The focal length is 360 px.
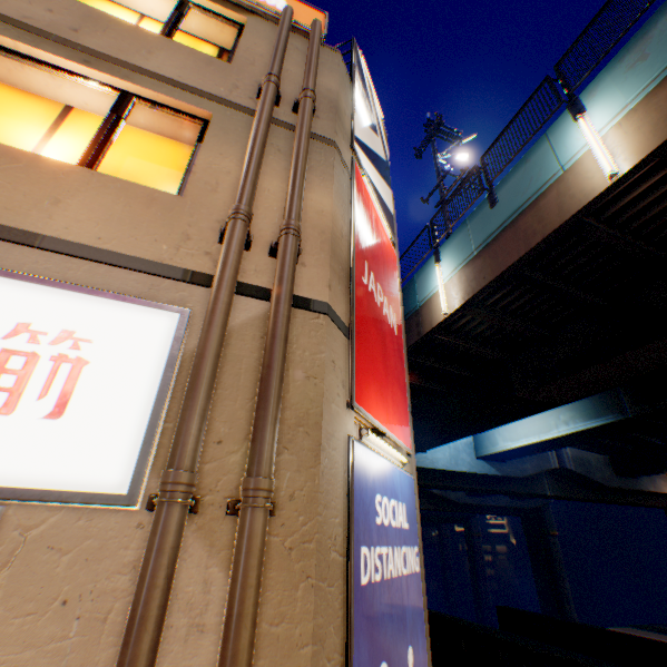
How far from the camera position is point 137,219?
3556 mm

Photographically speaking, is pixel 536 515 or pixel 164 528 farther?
pixel 536 515

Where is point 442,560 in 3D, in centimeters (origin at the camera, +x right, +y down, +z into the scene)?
(2192, 4543, 7225)

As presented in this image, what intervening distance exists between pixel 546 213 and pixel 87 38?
8539mm

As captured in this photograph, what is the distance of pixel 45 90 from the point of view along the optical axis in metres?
4.51

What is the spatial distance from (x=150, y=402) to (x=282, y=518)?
1.34m

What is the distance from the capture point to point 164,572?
6.96 feet

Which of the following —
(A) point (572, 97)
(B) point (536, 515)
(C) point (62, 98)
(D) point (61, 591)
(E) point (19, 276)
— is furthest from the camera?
(B) point (536, 515)

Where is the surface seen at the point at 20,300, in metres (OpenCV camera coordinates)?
(-2.31, -0.25, 2.63)

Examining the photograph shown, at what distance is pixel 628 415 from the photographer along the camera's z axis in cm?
1347

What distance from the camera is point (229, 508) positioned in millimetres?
2554

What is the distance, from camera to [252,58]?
5.65m

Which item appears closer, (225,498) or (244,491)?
(244,491)

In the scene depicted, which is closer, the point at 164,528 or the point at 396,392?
the point at 164,528

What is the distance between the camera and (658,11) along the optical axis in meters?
6.20

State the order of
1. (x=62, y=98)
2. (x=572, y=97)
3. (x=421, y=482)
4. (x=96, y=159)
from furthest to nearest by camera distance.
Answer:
(x=421, y=482) → (x=572, y=97) → (x=62, y=98) → (x=96, y=159)

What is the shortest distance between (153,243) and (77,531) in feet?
8.10

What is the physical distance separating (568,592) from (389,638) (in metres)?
45.5

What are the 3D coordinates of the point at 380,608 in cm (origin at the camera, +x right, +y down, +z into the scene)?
(46, 271, 357)

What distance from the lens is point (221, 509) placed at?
8.81 feet

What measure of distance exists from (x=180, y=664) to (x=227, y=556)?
593 millimetres

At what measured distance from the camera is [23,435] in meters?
2.28

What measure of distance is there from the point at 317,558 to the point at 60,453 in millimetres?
1959
